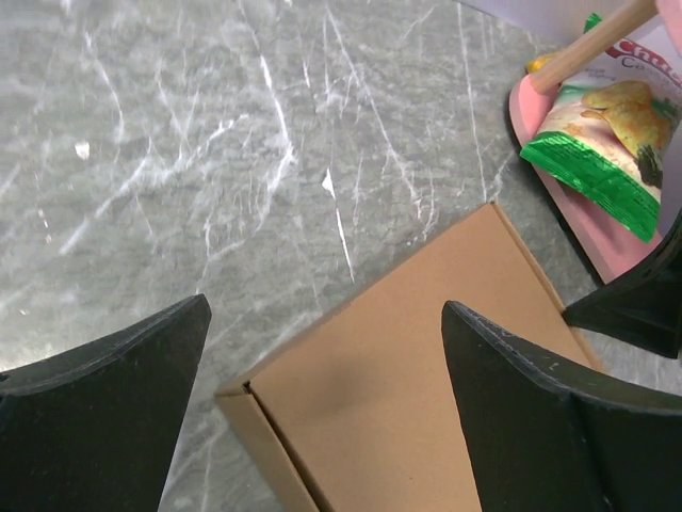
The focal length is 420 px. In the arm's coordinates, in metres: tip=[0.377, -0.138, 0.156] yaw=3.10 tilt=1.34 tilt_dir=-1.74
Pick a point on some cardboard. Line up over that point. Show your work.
Cardboard: at (344, 418)
Spot straight below the gripper: (217, 365)
Gap right in the picture ~ 0.052 m
Gap up in the picture ~ -0.031 m
Picture right, in the arm's axes = (cos(yaw), sin(yaw)) = (cos(3.10), sin(3.10)) = (-0.999, 0.042)
Picture up, in the arm's axes = (-sin(yaw), cos(yaw)) = (-0.042, -0.999)
Move = gap right * picture right + gap up * picture up = 0.052 * (-0.999, 0.042) + (-0.031) * (-0.042, -0.999) = (-0.051, 0.033) m
New position = tip + move = (0.377, -0.138) + (-0.051, 0.033) = (0.326, -0.105) m
Distance to move = sqrt((-0.051)**2 + 0.033**2) = 0.061 m
Lined up before moving (within 0.02 m)? 0.061 >= 0.02, so no
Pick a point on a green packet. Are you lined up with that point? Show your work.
Green packet: at (604, 133)
Spot straight below the gripper: (217, 365)
Gap right in the picture ~ 0.353 m
Gap up in the picture ~ 0.267 m
Picture right, in the arm's axes = (cos(yaw), sin(yaw)) = (cos(3.10), sin(3.10)) = (-0.999, 0.042)
Picture up, in the arm's axes = (-sin(yaw), cos(yaw)) = (-0.042, -0.999)
Move = gap right * picture right + gap up * picture up = 0.353 * (-0.999, 0.042) + 0.267 * (-0.042, -0.999) = (-0.364, -0.252) m
New position = tip + move = (0.377, -0.138) + (-0.364, -0.252) = (0.013, -0.390) m
Distance to move = sqrt((-0.364)**2 + (-0.252)**2) = 0.443 m
Lined up (within 0.02 m)? 0.443 >= 0.02, so no
